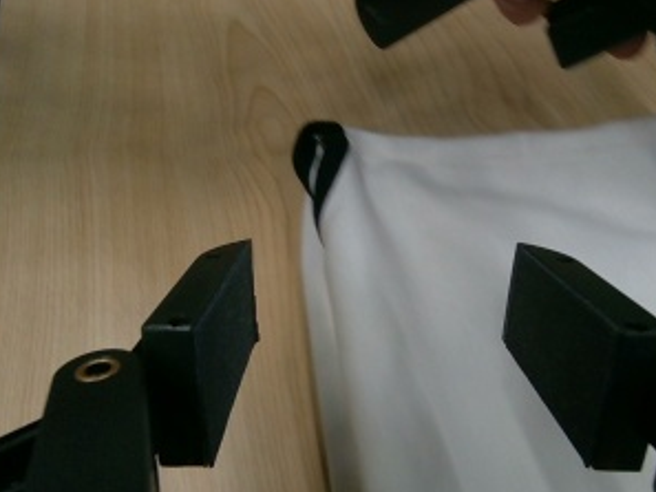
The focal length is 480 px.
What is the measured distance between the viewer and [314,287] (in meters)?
0.170

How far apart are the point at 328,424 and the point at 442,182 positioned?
0.108 meters

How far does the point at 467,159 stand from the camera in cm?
20.6

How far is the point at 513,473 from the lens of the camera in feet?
0.453

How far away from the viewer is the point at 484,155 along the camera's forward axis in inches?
8.16

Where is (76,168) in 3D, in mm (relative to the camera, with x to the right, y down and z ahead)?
(-103, -32, 198)

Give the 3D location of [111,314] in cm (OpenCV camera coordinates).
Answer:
(-7.3, 2.3, 16.2)

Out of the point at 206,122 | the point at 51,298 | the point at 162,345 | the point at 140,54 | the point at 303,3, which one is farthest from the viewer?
the point at 303,3

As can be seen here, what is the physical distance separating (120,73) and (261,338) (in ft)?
0.511

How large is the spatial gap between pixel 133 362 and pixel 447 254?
0.134 metres

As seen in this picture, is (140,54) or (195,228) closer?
(195,228)

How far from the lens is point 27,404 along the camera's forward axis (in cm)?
14.6

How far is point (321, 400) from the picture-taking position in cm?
14.8

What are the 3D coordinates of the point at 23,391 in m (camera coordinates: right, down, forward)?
(-0.093, 0.045, 0.148)

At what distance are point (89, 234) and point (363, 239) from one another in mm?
102

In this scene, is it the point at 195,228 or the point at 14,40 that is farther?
the point at 14,40

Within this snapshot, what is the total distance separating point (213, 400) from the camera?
0.073m

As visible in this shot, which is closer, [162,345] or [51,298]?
[162,345]

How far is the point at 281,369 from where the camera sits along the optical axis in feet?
0.504

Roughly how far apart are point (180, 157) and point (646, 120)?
0.213 meters

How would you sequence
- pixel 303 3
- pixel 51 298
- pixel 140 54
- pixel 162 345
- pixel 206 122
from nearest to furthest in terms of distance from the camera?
pixel 162 345, pixel 51 298, pixel 206 122, pixel 140 54, pixel 303 3

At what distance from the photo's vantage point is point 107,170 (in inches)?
7.77

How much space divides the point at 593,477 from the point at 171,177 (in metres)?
0.180
